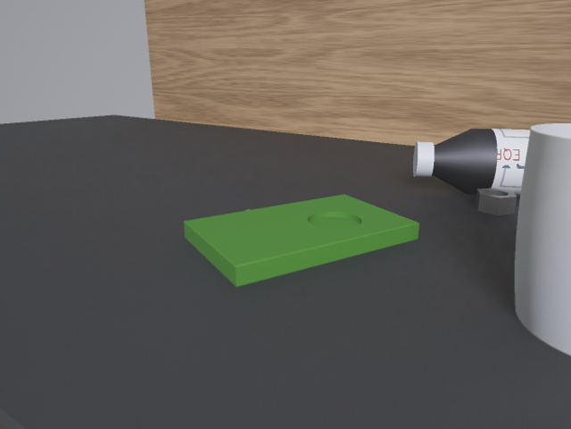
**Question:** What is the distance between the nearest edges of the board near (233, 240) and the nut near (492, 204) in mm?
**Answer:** 82

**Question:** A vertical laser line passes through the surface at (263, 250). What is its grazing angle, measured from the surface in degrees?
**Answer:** 90

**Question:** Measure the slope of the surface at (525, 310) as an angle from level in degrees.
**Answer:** 80

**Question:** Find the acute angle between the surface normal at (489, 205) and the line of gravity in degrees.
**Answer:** 90

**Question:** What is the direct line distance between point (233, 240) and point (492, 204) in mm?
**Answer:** 196

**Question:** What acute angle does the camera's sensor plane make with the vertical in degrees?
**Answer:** 18

